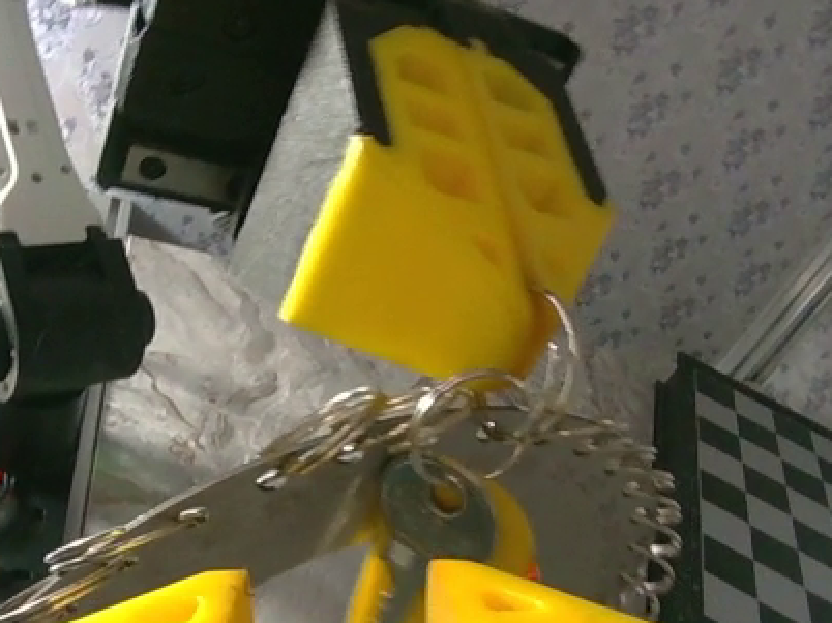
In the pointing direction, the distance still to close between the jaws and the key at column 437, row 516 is 3 cm.
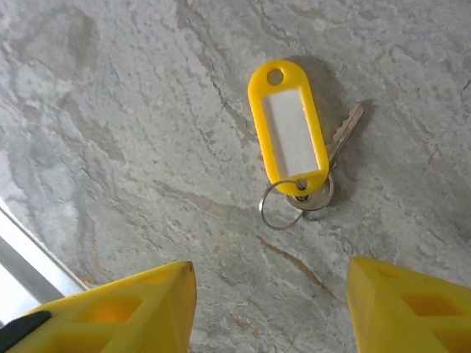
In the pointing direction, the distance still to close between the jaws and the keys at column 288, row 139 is 4 cm.
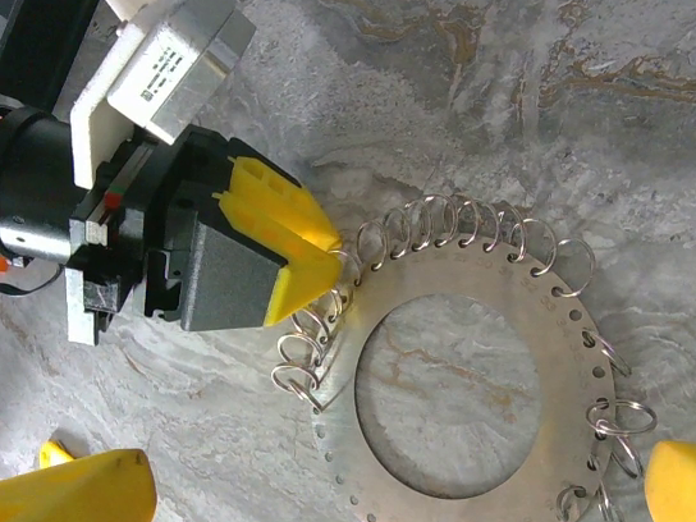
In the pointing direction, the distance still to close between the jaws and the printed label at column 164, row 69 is 9 cm.
